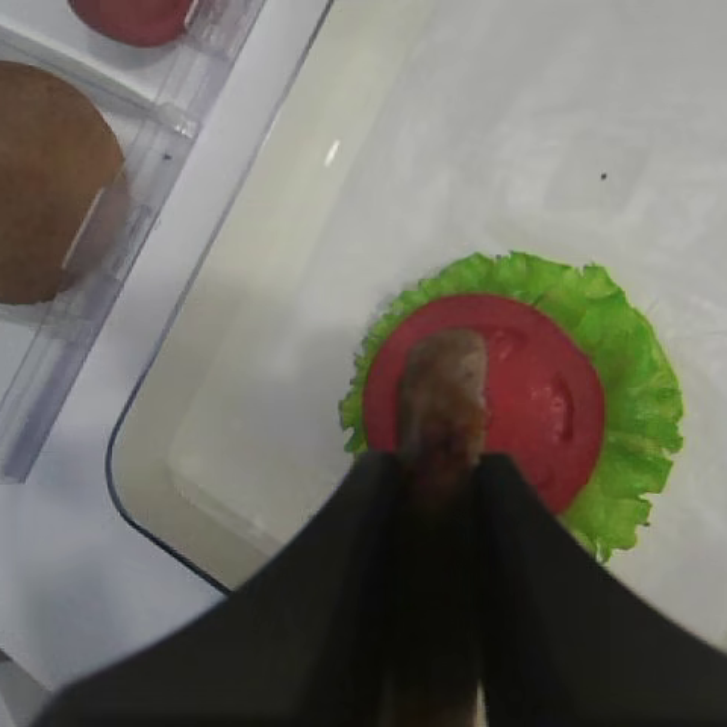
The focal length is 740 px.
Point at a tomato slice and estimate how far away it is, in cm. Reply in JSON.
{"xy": [143, 23], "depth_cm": 31.3}
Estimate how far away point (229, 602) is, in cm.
7.4
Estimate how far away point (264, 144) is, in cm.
29.6
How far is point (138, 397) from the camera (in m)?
0.298
